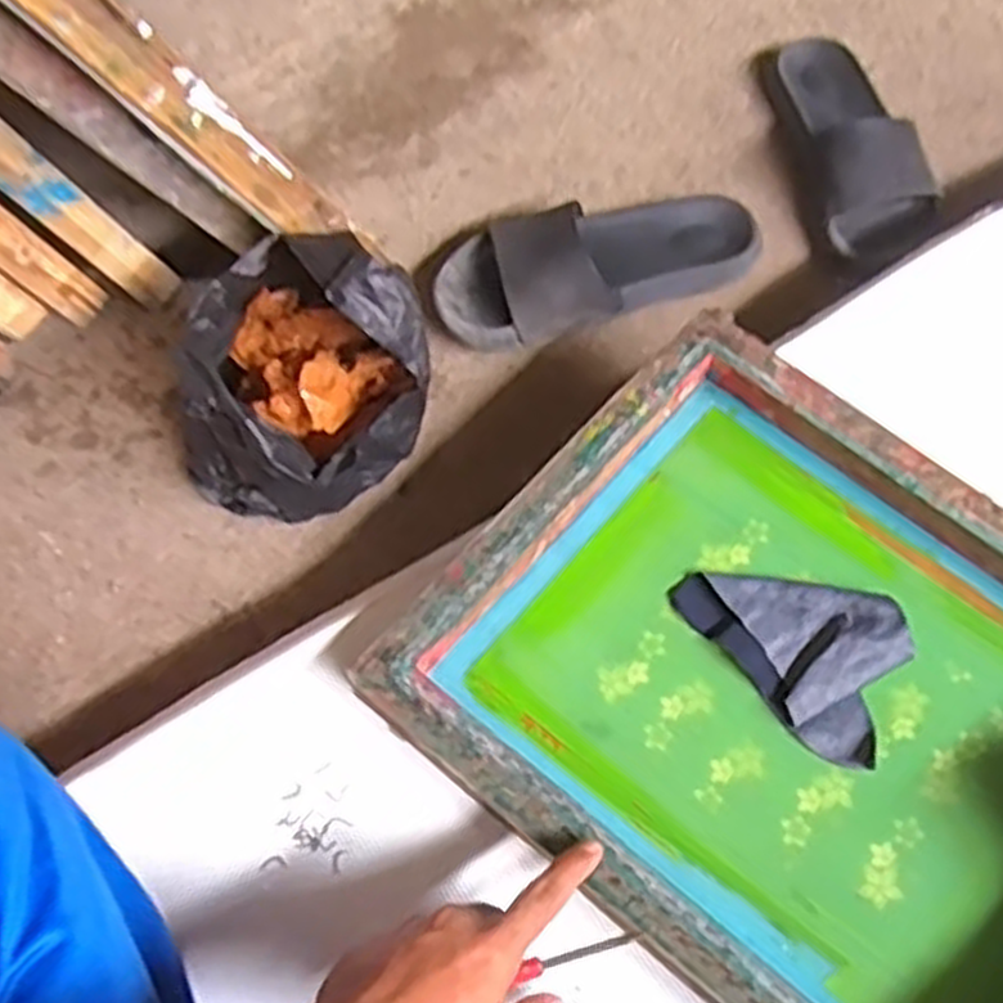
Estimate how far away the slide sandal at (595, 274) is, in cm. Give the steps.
Edges: (434, 311), (749, 213)
Real size ≈ 27.9 cm
Apparent size = sqrt((749 - 434)^2 + (311 - 213)^2) = 330 px
Focal length ≈ 1030 px
Depth = focal length * real size / apparent size = 1030 * 27.9 / 330 = 87.1 cm
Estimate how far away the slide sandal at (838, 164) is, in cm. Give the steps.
Edges: (811, 38), (885, 260)
Real size ≈ 21.2 cm
Apparent size = sqrt((885 - 811)^2 + (260 - 38)^2) = 234 px
Depth = focal length * real size / apparent size = 1030 * 21.2 / 234 = 93.3 cm
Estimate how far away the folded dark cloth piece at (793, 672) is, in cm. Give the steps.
Edges: (670, 589), (895, 669)
Real size ≈ 15.4 cm
Apparent size = sqrt((895 - 670)^2 + (669 - 589)^2) = 239 px
Depth = focal length * real size / apparent size = 1030 * 15.4 / 239 = 66.4 cm
